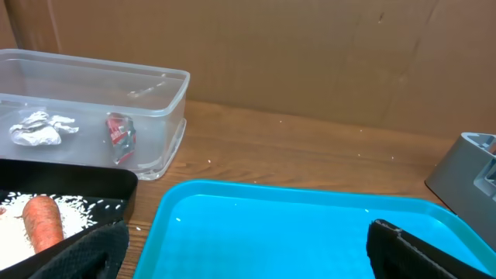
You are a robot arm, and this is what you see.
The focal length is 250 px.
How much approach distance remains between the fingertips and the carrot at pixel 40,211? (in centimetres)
11.8
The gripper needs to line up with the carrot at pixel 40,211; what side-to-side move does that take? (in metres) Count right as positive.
-0.204
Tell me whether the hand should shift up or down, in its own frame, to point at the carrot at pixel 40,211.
down
